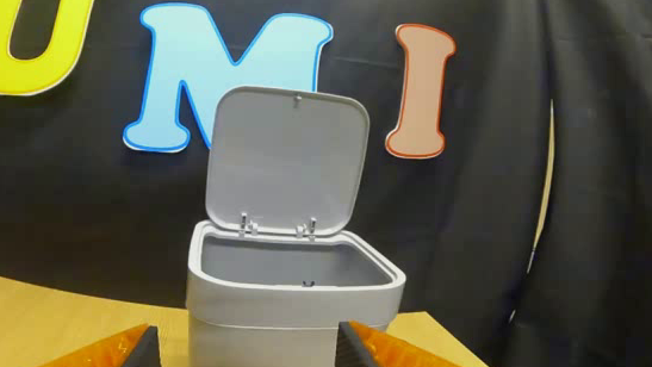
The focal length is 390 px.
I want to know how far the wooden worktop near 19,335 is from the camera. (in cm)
41.7
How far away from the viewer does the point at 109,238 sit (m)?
0.611
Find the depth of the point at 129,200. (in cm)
59.9
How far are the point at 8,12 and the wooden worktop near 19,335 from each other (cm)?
67.7
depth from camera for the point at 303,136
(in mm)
445
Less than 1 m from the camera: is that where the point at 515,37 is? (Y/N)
Y
